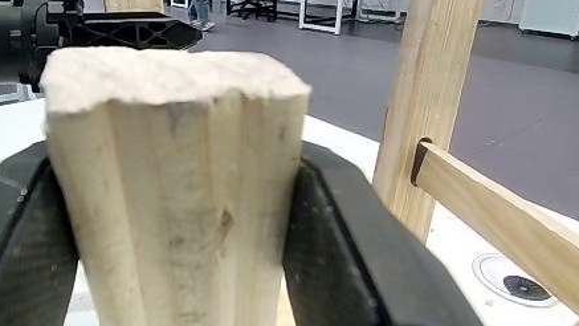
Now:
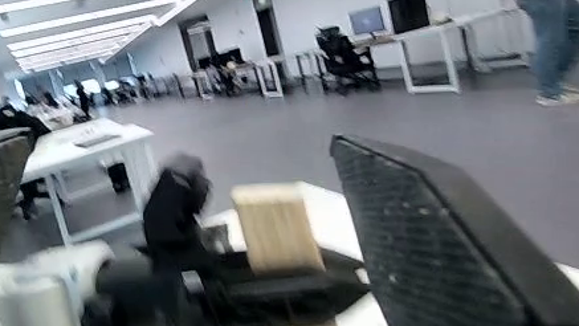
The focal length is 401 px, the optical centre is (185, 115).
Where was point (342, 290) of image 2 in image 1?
moved
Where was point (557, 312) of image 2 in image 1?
on the gripper
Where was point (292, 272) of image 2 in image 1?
moved
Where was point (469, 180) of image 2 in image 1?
on the gripper
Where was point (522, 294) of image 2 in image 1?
on the gripper
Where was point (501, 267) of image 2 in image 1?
on the gripper
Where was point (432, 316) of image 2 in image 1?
on the gripper
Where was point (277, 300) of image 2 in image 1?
moved
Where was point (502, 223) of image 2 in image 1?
on the gripper
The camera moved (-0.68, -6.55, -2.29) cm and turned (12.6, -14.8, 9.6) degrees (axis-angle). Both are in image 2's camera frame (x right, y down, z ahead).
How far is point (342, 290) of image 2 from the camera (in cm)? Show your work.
In image 1: it moved, so can't triangulate
Depth: about 18.6 cm
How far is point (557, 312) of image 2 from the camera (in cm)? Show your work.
In image 1: it moves with the camera, so can't triangulate
Depth: about 4.8 cm
